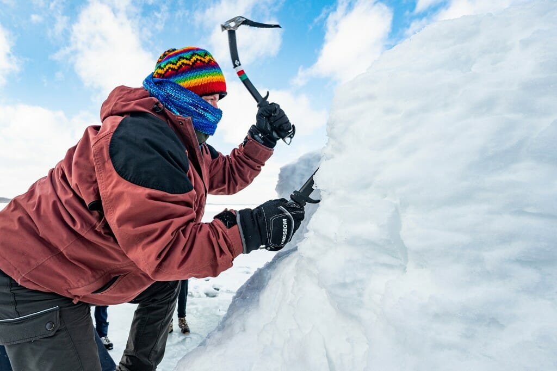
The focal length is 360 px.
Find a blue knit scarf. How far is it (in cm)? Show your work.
Pixel: (184, 103)
Endpoints: (145, 78), (216, 123)
Apparent span = sqrt((216 - 145)^2 + (123 - 78)^2) = 84 px
Physical span: about 27.3 cm
Distance = focal length * physical span / apparent span = 360 * 27.3 / 84 = 117.0 cm
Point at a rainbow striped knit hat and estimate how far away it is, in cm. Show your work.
Pixel: (191, 70)
Endpoints: (159, 58), (226, 84)
Apparent span = sqrt((226 - 159)^2 + (84 - 58)^2) = 72 px
Physical span: about 24.8 cm
Distance = focal length * physical span / apparent span = 360 * 24.8 / 72 = 124.0 cm
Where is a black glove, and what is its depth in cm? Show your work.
Pixel: (270, 224)
Endpoints: (241, 236), (303, 210)
Apparent span = sqrt((303 - 241)^2 + (236 - 210)^2) = 67 px
Physical span: about 19.2 cm
Distance = focal length * physical span / apparent span = 360 * 19.2 / 67 = 103.2 cm
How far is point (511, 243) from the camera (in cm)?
72.7
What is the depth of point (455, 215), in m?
0.78
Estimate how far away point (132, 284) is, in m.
1.10
